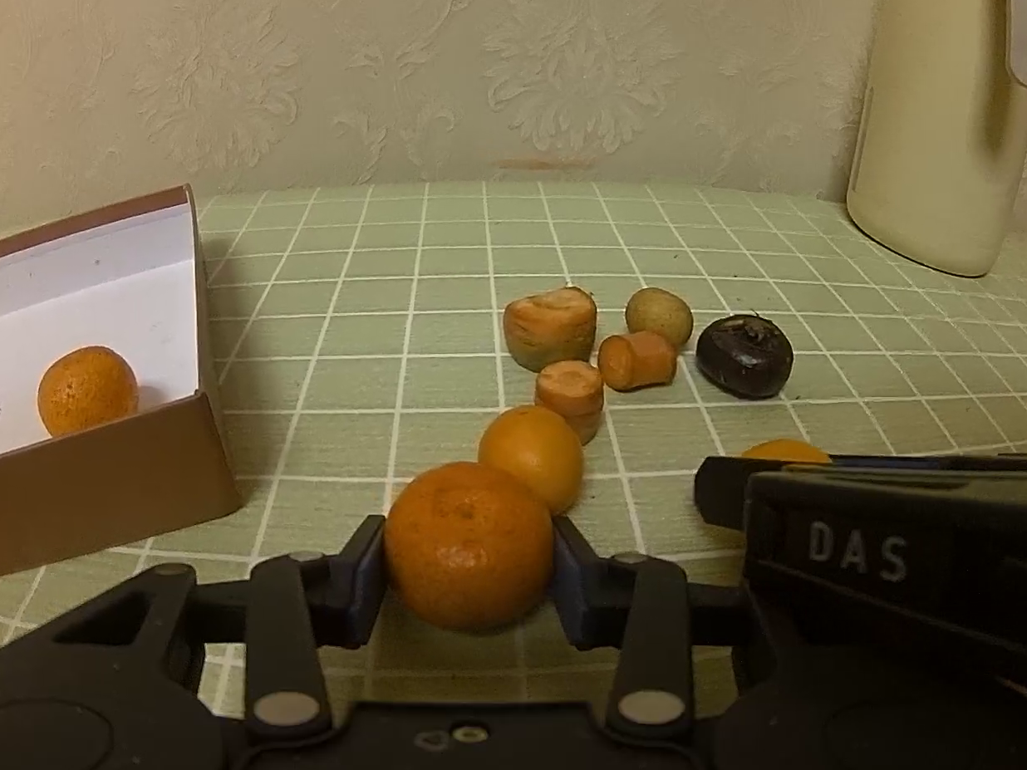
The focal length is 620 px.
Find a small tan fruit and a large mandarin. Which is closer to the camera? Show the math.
Small tan fruit: pixel (659, 312), depth ≈ 23.6 cm
Large mandarin: pixel (466, 528), depth ≈ 13.0 cm
Depths: 13.0 < 23.6
Answer: large mandarin
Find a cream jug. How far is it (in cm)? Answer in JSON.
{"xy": [940, 96], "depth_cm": 27.7}
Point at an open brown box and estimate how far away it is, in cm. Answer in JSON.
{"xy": [71, 495], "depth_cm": 15.2}
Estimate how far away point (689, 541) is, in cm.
17.5
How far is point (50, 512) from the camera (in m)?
0.15
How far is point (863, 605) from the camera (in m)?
0.07
